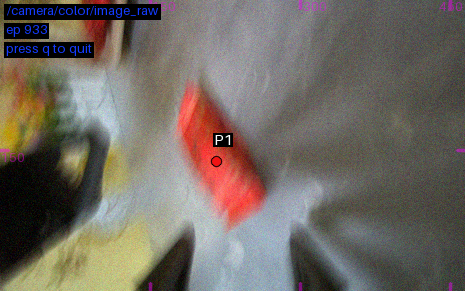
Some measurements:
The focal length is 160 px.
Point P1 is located 5.4 cm from the end effector's fingertips.
